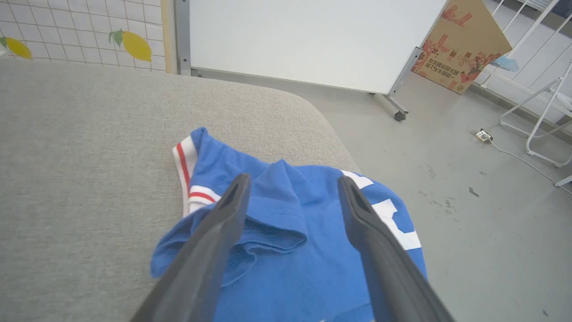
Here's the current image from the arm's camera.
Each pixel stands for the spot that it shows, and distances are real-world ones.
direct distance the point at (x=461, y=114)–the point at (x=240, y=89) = 74.7 inches.
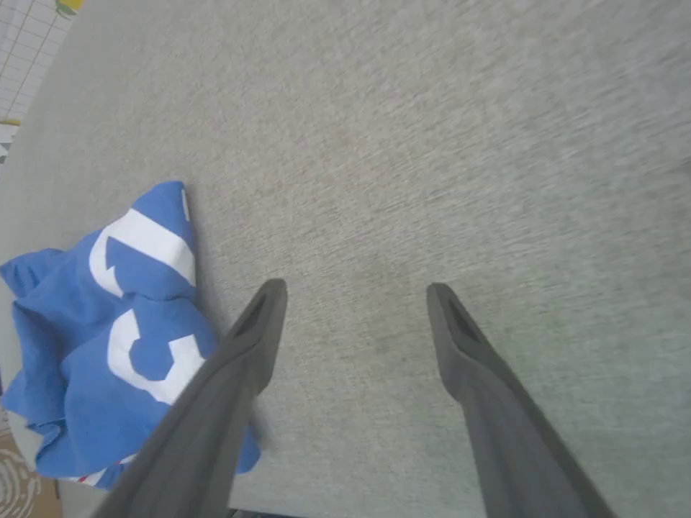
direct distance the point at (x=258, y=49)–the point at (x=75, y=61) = 8.9 inches.
